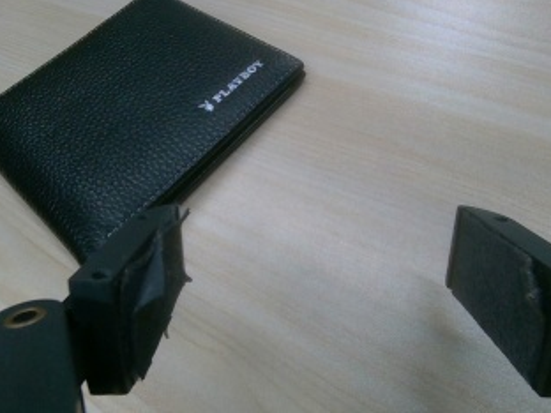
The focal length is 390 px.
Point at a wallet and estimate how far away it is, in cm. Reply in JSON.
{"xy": [113, 127], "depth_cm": 15.1}
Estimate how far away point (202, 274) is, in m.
0.134
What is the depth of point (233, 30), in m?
0.170
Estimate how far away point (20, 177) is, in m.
0.146
